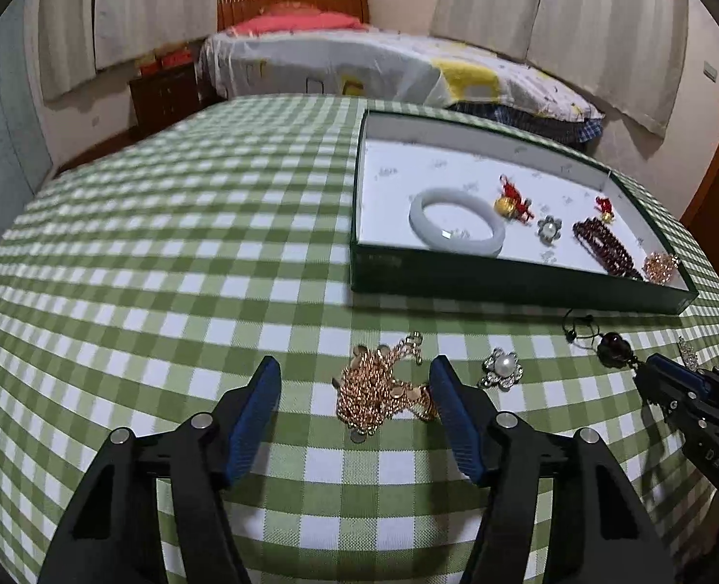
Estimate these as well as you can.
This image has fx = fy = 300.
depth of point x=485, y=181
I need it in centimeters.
about 24.7 cm

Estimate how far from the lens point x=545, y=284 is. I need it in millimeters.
about 143 mm

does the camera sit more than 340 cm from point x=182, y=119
nope

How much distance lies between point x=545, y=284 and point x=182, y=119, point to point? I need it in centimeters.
about 219.7 cm

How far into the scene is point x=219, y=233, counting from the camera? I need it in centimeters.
about 18.1 cm

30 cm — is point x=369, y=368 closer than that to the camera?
yep

